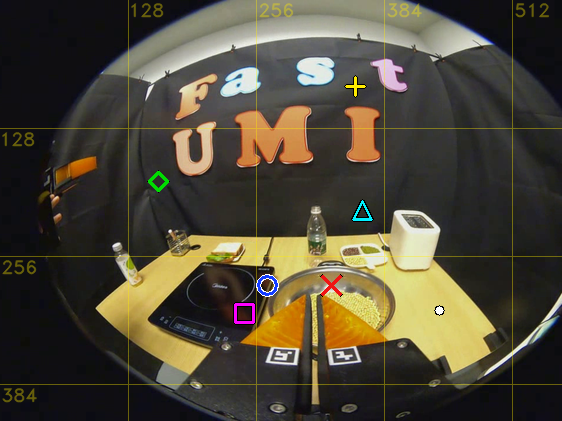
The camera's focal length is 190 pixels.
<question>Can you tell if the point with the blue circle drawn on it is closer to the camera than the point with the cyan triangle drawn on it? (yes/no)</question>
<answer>yes</answer>
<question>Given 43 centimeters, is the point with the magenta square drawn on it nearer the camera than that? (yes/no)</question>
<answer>yes</answer>
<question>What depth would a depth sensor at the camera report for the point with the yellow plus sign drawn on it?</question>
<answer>~63.4 centimeters</answer>
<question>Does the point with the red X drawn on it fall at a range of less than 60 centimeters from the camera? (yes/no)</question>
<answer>yes</answer>
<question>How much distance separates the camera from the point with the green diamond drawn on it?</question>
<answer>~93.2 centimeters</answer>
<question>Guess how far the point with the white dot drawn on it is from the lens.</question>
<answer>~24.5 centimeters</answer>
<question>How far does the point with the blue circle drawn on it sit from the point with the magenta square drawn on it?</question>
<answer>~10.7 centimeters</answer>
